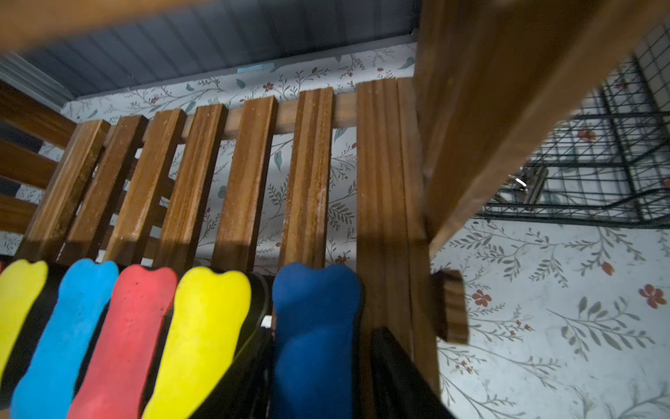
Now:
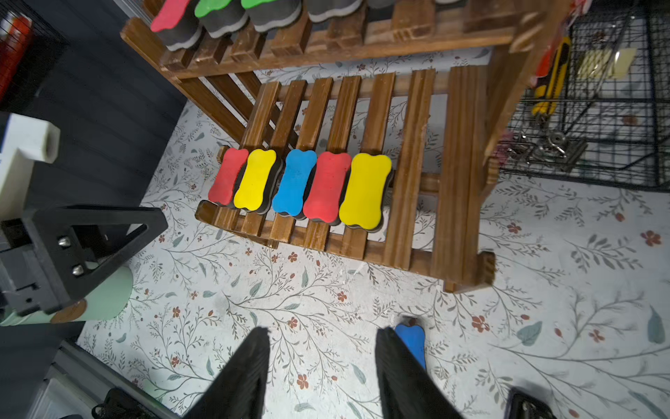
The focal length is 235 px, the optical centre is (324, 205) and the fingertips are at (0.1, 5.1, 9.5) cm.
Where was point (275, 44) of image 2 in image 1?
out of view
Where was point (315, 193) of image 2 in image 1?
[96, 377]
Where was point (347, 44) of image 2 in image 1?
out of view
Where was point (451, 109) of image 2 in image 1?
[363, 156]
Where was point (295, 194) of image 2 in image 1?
[60, 377]
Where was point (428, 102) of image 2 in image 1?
[326, 144]
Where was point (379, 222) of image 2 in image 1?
out of view
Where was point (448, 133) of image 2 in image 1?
[363, 202]
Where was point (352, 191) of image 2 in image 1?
[170, 371]
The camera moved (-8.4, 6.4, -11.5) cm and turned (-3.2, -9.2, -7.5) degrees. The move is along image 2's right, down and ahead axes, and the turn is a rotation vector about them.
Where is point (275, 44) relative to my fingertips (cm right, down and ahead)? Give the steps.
In image 1: out of view, so can't triangulate
Depth by eye ≈ 17.2 cm
Right of the camera ≈ -3.6 cm
Down from the camera ≈ -11.0 cm
Offset = (right, down, depth) − fingertips = (-3.6, -11.0, 17.2) − (0.1, 5.1, 9.5) = (-3.7, -16.1, 7.7) cm
Between the fingers? no
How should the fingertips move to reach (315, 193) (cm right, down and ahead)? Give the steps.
In image 1: (96, 377)
Lens distortion: small
Without the rotation = (96, 377) rotated by (3.2, 9.2, 7.5) degrees = (150, 314)
Parallax in x = 150 − 315 = -165 px
Pixels from centre = 150 − 324 = -174 px
Depth = (focal length × move right − pixels from centre × move ahead) / parallax = (235 × (-8.4) − (-174) × (-11.5)) / (-165) = (-1974 − 2001) / (-165) = -3975 / (-165) = 24.1 cm
Right of the camera = (x − centre x) × depth / focal length = (315 − 324) × 24.1 / 235 = -0.9 cm
Down from the camera = (y − centre y) × depth / focal length = (193 − 205) × 24.1 / 235 = -1.2 cm
Offset = (right, down, depth) − fingertips = (-0.9, -1.2, 24.1) − (0.1, 5.1, 9.5) = (-1.0, -6.3, 14.6) cm
Between the fingers? no
